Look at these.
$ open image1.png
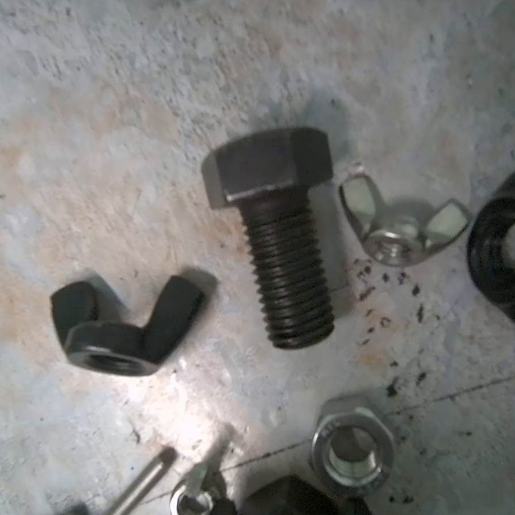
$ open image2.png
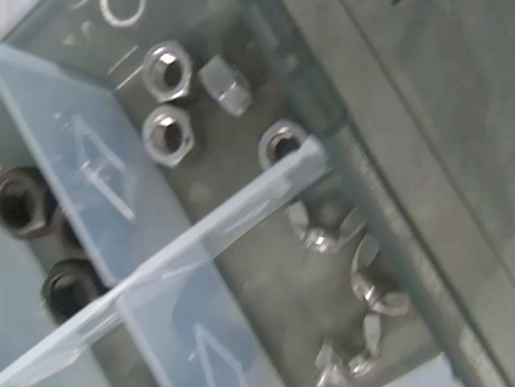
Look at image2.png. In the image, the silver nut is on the left.
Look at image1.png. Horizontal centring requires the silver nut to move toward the left.
